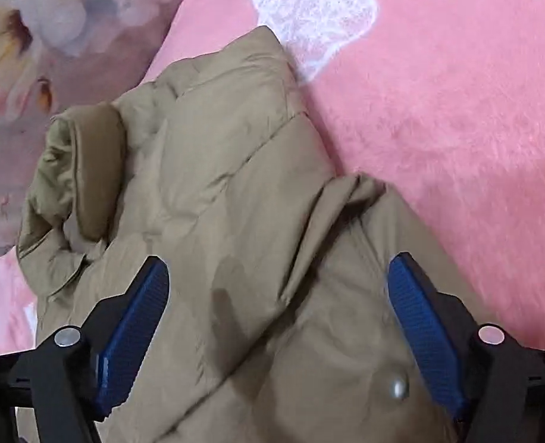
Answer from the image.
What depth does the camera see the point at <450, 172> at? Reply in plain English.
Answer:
Looking through the camera, the point at <450, 172> is about 13.1cm away.
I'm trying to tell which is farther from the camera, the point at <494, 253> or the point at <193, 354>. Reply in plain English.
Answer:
Of the point at <494, 253> and the point at <193, 354>, the one sitting further away is the point at <193, 354>.
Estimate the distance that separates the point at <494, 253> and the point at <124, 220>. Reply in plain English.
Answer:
Measured in 3D, the distance from the point at <494, 253> to the point at <124, 220> is 26.0cm.
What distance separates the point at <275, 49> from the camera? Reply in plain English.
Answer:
The range from the camera to the point at <275, 49> is 18.5cm.
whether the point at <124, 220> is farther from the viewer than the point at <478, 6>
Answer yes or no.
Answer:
Yes.
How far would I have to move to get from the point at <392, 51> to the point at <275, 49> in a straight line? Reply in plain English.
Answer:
Between the point at <392, 51> and the point at <275, 49>, the distance is 6.4cm.
